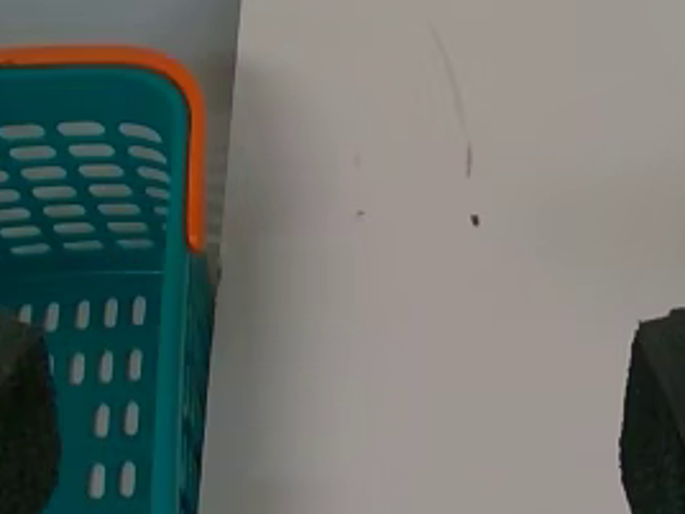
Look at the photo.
how far between point (93, 382) and point (118, 418)
Answer in centimeters. A rough figure will do. Just the number.
3
Which has the larger depth value, point (476, 436) or point (118, 418)?
point (118, 418)
How far back from the lens is point (93, 382)? Answer in centimeters. A rough figure will do. Just the number.
62
Is the camera more than 30 cm away from point (382, 400)? Write 1 for yes and 0 for no.
1
